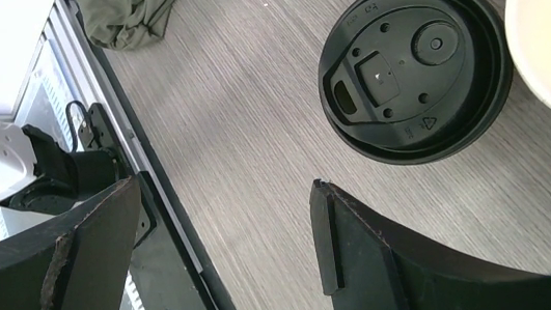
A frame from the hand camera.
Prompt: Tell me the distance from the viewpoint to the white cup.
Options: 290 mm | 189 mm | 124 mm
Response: 124 mm

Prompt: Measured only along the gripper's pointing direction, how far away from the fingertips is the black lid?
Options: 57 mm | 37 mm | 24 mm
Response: 57 mm

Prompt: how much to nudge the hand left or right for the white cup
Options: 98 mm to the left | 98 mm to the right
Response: 98 mm to the right

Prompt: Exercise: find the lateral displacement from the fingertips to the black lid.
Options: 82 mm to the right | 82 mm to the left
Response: 82 mm to the right

